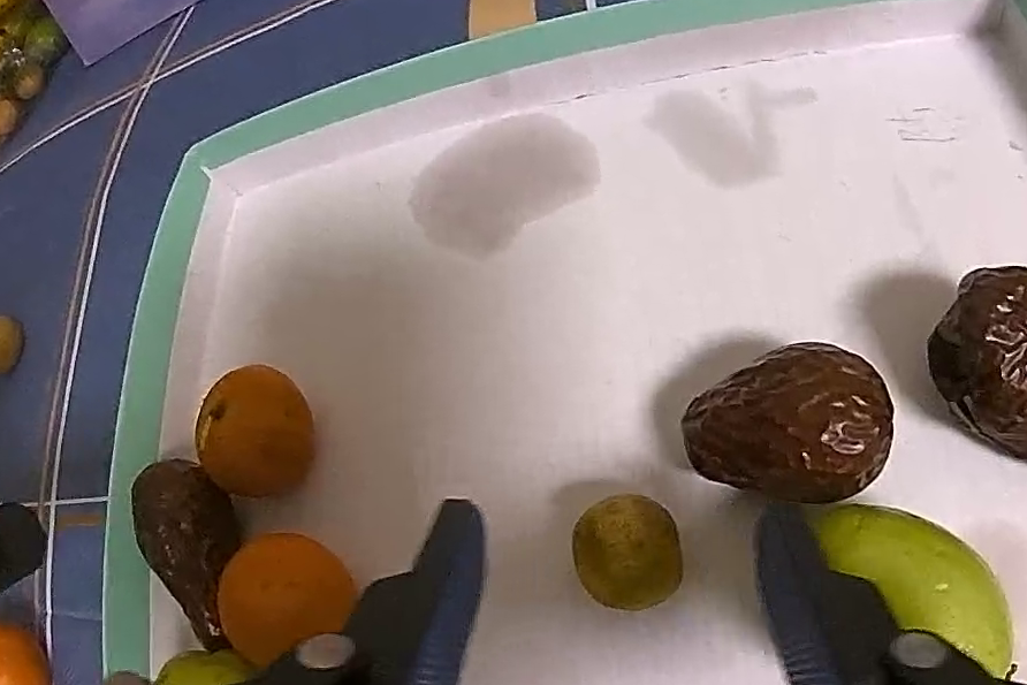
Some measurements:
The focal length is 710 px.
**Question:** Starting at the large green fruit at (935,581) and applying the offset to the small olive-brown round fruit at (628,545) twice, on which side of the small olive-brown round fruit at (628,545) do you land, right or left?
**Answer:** Left

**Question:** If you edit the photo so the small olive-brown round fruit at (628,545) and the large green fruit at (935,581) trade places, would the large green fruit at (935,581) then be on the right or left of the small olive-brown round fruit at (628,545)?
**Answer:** Left

